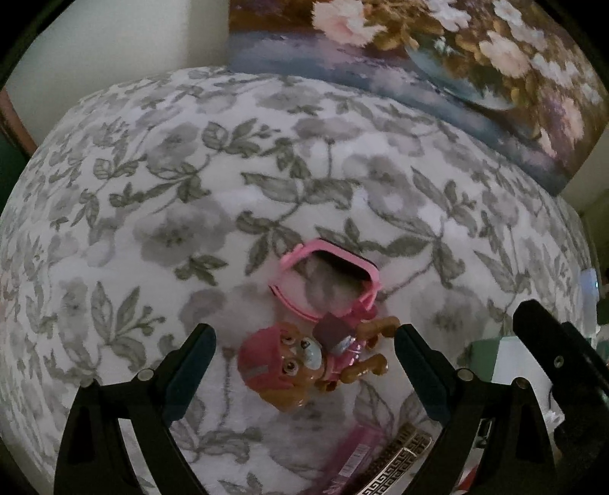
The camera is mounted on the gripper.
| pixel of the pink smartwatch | (327,278) |
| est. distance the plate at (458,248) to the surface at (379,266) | not in view |
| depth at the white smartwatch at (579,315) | not in frame |
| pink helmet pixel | (261,356) |
